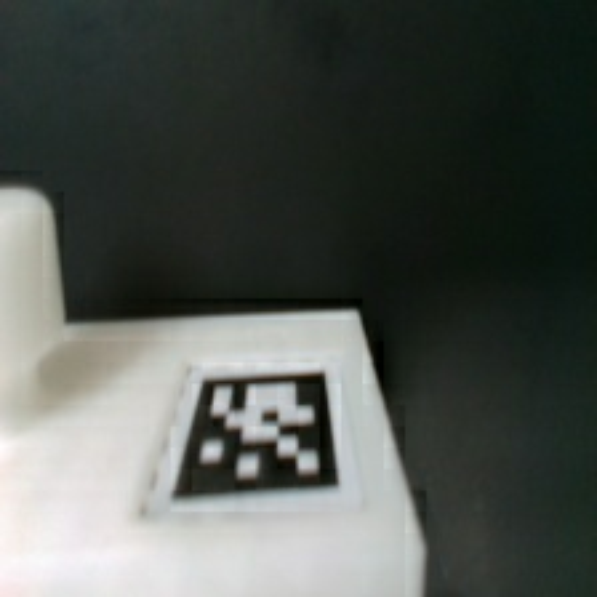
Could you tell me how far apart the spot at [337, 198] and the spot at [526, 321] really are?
44 mm
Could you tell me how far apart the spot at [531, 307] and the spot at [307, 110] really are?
53 mm
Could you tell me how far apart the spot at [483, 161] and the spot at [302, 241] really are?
37 mm
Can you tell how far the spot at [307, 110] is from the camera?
83 mm
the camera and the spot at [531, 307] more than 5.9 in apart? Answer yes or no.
No
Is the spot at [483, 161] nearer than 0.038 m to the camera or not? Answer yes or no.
No
